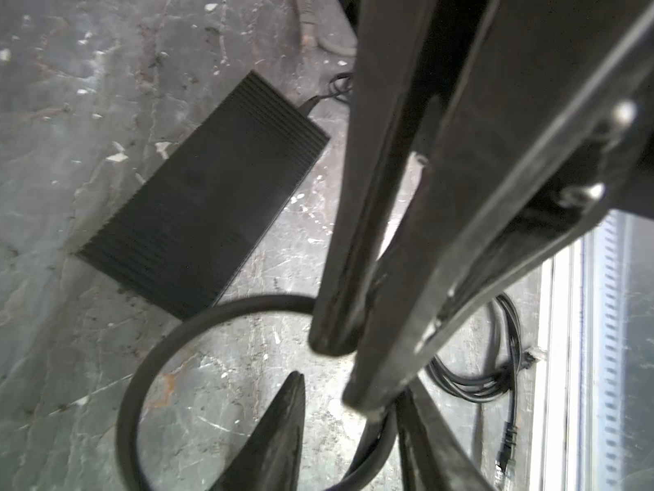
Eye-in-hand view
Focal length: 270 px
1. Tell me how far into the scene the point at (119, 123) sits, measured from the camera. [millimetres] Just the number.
180
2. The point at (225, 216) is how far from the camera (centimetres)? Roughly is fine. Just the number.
17
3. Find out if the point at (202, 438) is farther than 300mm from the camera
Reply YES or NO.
NO.
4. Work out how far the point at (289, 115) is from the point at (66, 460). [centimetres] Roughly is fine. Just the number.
21
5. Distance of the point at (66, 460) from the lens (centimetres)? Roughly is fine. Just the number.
16
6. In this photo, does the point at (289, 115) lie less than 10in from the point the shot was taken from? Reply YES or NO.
YES.
